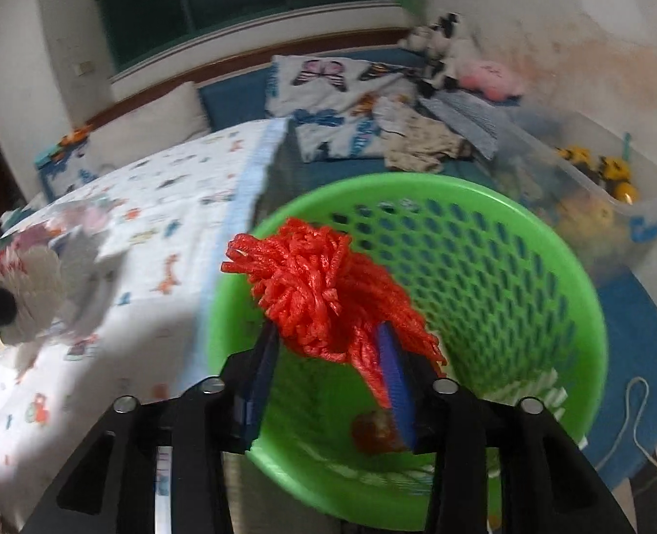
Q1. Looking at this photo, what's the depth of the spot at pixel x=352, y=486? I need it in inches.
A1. About 4.5 in

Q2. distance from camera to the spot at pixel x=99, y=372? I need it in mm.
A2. About 176 mm

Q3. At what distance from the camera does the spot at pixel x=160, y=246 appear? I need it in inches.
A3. About 10.9 in

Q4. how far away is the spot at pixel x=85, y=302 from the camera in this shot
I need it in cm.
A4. About 23.8 cm

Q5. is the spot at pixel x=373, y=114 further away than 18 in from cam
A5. Yes

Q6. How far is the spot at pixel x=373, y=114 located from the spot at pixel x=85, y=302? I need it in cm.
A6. About 101.5 cm

